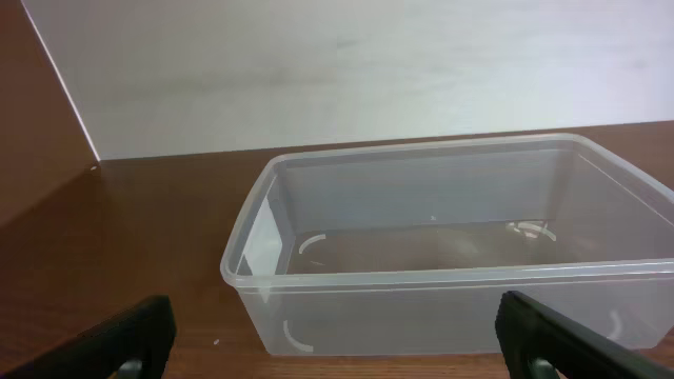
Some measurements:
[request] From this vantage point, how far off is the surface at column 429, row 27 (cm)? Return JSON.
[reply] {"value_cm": 53.1}
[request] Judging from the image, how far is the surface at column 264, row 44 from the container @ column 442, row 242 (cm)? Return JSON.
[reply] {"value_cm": 42.5}
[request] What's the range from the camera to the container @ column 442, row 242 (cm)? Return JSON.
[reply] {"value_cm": 37.4}
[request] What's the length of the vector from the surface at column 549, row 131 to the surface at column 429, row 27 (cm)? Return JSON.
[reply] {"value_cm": 27.9}
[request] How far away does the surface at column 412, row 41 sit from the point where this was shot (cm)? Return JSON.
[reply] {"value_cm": 54.3}
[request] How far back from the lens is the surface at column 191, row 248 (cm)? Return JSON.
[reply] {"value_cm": 41.1}
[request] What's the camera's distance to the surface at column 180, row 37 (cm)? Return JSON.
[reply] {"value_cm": 56.9}
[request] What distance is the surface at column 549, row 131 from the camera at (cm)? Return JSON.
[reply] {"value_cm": 59.3}
